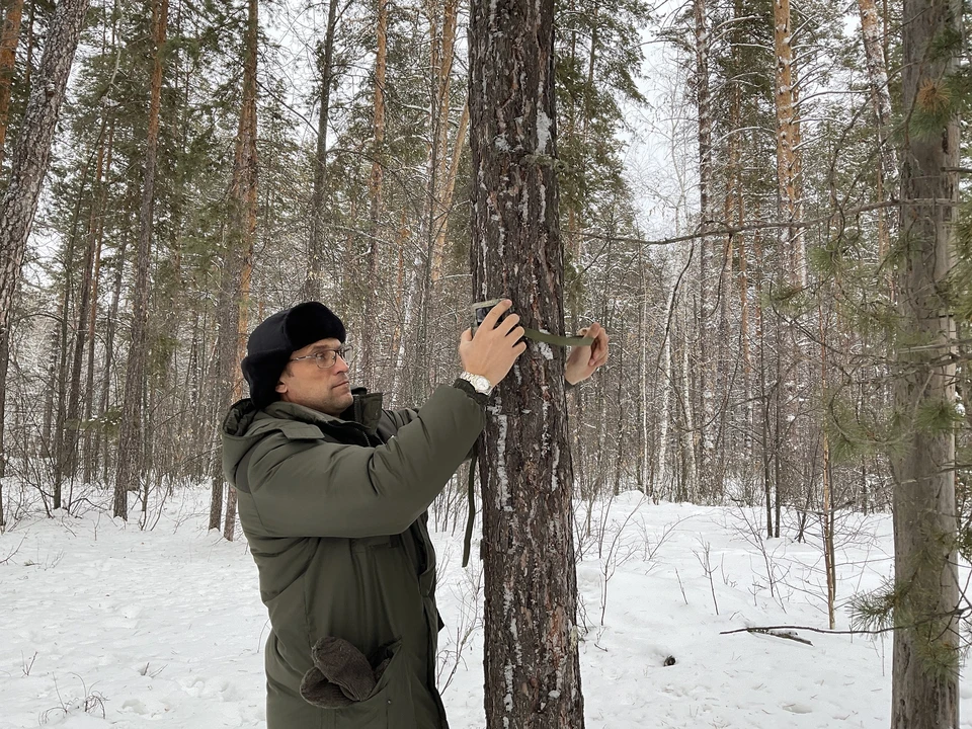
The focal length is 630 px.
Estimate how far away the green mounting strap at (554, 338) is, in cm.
198.4
